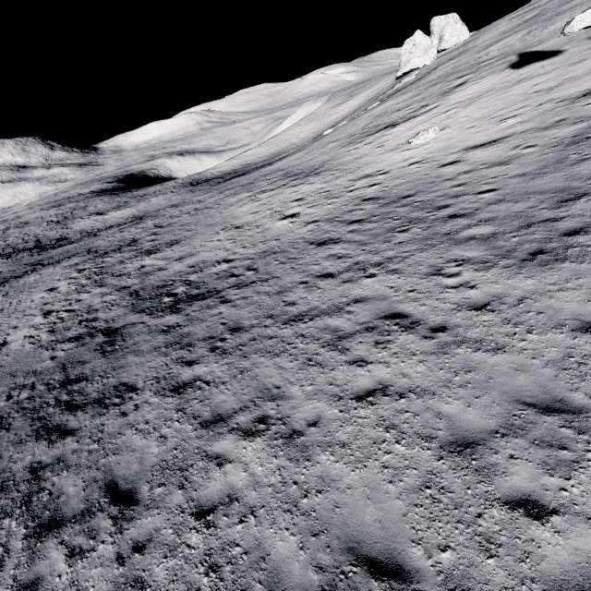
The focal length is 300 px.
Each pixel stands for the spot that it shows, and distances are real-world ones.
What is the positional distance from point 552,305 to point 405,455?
17.5 feet

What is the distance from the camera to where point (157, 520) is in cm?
614

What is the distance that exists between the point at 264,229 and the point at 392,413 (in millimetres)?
15454

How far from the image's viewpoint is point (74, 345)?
14.1 m

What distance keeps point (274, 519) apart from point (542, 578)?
4.01 meters

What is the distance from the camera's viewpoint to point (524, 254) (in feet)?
29.5

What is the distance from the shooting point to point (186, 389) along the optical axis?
9203 mm

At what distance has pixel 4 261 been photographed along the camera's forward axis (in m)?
40.4

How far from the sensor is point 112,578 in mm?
5516

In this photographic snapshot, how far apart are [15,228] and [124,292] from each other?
68.2 metres

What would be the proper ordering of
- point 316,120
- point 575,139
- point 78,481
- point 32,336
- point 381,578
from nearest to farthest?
point 381,578
point 78,481
point 575,139
point 32,336
point 316,120

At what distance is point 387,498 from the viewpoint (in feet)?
17.1

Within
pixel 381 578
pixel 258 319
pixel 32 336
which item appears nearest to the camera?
pixel 381 578

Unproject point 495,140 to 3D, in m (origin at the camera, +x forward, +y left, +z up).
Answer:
(16.19, -10.95, 8.47)

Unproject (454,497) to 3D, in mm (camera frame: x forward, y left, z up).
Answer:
(4918, -2651, -3358)

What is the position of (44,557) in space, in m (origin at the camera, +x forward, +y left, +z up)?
(6.21, 5.27, -5.50)

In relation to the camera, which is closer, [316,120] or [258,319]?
[258,319]

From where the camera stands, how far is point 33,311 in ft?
65.6

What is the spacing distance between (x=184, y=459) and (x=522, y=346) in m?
8.35

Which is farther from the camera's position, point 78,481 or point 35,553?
point 78,481

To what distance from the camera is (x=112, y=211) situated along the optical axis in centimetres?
5869

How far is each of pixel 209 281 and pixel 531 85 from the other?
81.2 feet
